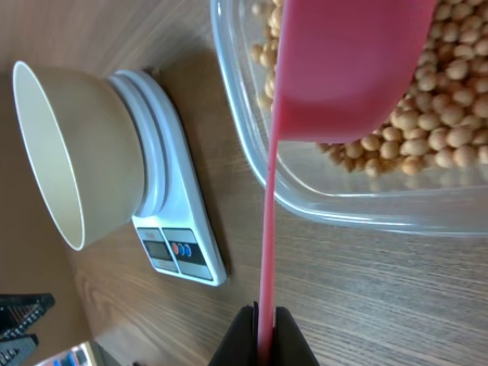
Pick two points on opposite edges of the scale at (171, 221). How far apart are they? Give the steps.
Real size ~ 21.4 cm
Edge pixels: (126, 70), (189, 280)
Apparent size = sqrt((189 - 126)**2 + (280 - 70)**2) = 219 px
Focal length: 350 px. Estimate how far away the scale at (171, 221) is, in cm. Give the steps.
Depth = focal length * real size / apparent size = 350 * 21.4 / 219 = 34.2 cm
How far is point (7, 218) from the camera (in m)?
0.92
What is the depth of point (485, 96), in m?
0.11
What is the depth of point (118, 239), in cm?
56.5
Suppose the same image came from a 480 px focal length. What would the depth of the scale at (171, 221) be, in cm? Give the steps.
Depth = focal length * real size / apparent size = 480 * 21.4 / 219 = 46.9 cm
